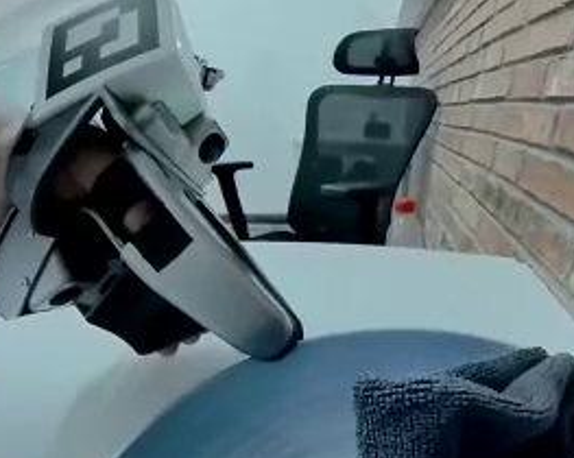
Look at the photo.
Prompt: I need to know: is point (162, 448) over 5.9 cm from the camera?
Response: Yep.

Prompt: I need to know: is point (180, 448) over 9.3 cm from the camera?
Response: Yep.

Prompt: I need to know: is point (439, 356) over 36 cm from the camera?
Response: Nope.

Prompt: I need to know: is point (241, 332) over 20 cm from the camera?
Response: Nope.

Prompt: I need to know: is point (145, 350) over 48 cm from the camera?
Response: Nope.

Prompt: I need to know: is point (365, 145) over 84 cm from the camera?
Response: Yep.

